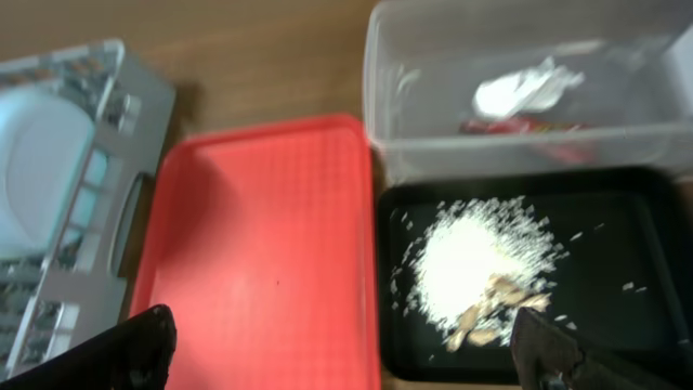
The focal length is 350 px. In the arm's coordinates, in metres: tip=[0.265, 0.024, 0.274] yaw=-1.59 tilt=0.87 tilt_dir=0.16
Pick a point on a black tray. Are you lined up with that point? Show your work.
Black tray: at (636, 250)
Going straight down, the gripper lands at: (403, 346)
Offset right in the image ≈ 0.221 m
Offset up in the image ≈ 0.080 m
Image right, in the arm's axes = (cos(yaw), sin(yaw)) = (cos(-1.59), sin(-1.59)) = (-0.019, -1.000)
Image up, in the arm's axes = (-sin(yaw), cos(yaw)) = (1.000, -0.019)
Move = offset right * image right + offset up * image up = 0.221 * (-0.019, -1.000) + 0.080 * (1.000, -0.019) = (0.076, -0.223) m
Goal = tip + move = (0.265, 0.024) + (0.076, -0.223) = (0.341, -0.199) m
Distance to move = sqrt(0.076^2 + (-0.223)^2) = 0.236 m
Lined up (within 0.02 m)? 0.236 >= 0.02, so no
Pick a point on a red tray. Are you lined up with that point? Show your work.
Red tray: at (256, 267)
Going straight down, the gripper lands at: (403, 346)
Offset right in the image ≈ -0.167 m
Offset up in the image ≈ 0.086 m
Image right, in the arm's axes = (cos(yaw), sin(yaw)) = (cos(-1.59), sin(-1.59)) = (-0.019, -1.000)
Image up, in the arm's axes = (-sin(yaw), cos(yaw)) = (1.000, -0.019)
Move = offset right * image right + offset up * image up = -0.167 * (-0.019, -1.000) + 0.086 * (1.000, -0.019) = (0.089, 0.165) m
Goal = tip + move = (0.265, 0.024) + (0.089, 0.165) = (0.354, 0.189) m
Distance to move = sqrt(0.089^2 + 0.165^2) = 0.187 m
Lined up (within 0.02 m)? 0.187 >= 0.02, so no
